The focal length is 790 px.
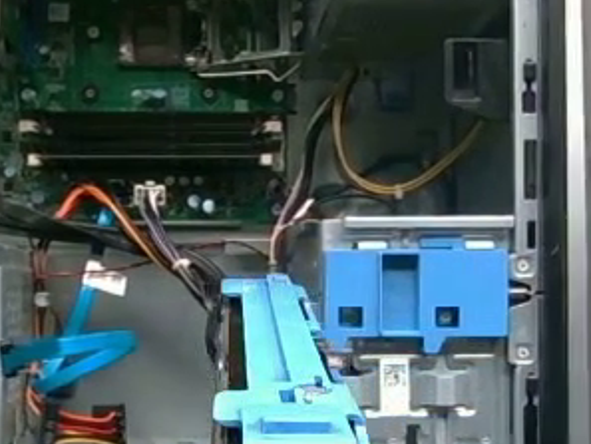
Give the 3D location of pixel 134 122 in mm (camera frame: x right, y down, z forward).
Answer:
(-101, -61, 491)

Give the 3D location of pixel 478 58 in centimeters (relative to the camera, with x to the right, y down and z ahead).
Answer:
(8.3, -7.4, 37.7)

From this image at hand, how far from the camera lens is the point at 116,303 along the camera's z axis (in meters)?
0.505

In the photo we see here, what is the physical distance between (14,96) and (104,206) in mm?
106

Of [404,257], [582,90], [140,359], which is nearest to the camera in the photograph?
[404,257]

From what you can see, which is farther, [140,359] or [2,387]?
[140,359]

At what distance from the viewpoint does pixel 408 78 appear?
1.726ft

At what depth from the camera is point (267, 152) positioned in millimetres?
489

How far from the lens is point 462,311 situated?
13.87 inches

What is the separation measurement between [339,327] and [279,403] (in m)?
0.226

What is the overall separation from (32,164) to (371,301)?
236 millimetres

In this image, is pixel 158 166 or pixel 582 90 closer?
pixel 158 166

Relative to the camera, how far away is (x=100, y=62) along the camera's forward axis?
49.9 cm

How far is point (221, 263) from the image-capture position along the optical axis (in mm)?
502

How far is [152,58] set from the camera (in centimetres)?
50.1

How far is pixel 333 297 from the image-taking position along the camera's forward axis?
34.7 cm

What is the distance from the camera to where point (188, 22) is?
50.5 centimetres

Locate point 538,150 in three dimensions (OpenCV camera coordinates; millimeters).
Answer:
(108, -31, 365)

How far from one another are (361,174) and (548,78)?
0.174 meters

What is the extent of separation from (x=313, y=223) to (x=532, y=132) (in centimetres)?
10.6

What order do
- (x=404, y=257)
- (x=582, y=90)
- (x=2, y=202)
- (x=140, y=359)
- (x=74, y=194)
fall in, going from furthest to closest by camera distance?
(x=582, y=90) > (x=140, y=359) > (x=74, y=194) > (x=2, y=202) > (x=404, y=257)

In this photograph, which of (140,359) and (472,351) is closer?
(472,351)

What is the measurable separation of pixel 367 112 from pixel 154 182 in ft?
0.483
